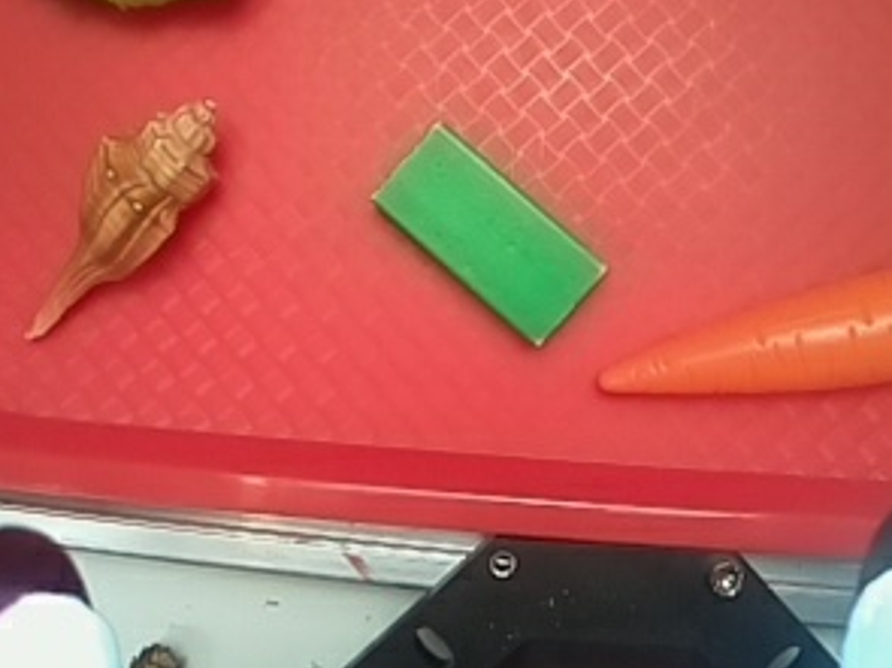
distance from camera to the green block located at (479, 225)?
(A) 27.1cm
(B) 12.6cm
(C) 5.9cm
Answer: A
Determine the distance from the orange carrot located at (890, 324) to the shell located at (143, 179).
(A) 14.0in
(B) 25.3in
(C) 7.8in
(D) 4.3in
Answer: C
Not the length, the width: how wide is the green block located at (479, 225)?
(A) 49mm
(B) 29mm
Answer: B
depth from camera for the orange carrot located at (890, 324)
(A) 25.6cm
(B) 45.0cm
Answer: A
